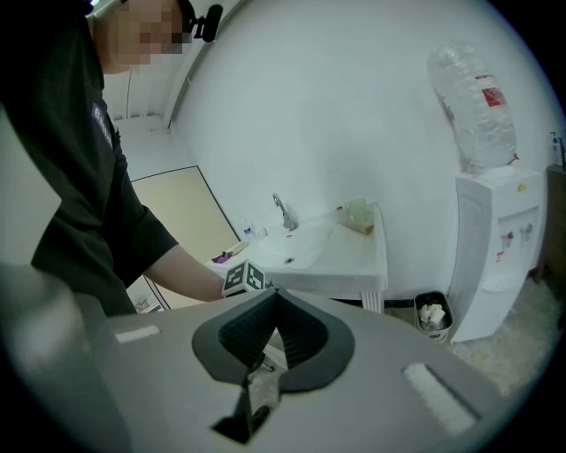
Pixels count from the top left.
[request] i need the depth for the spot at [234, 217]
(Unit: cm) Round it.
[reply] Approximately 131 centimetres
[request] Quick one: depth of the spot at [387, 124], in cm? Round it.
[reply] Approximately 43 centimetres
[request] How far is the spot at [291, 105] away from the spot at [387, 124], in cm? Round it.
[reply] Approximately 52 centimetres
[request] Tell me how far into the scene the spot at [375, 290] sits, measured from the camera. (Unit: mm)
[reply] Approximately 238 millimetres
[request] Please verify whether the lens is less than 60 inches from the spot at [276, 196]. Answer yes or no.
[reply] Yes
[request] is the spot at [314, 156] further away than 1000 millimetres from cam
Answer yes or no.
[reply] No
